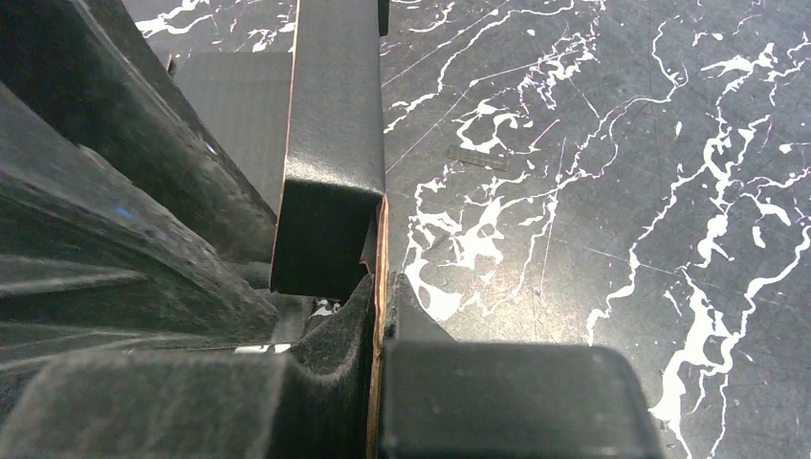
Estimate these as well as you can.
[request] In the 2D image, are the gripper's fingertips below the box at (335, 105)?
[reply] Yes.
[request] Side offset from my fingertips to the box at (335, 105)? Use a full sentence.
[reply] The side-to-side move that centers the gripper on the box at (335, 105) is 1.1cm to the left.
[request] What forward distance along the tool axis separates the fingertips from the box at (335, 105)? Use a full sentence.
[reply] Along the tool axis, the box at (335, 105) sits beyond the tool tip by 1.3cm.
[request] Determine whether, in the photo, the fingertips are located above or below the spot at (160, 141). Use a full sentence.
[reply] In the photo, the fingertips are below the spot at (160, 141).
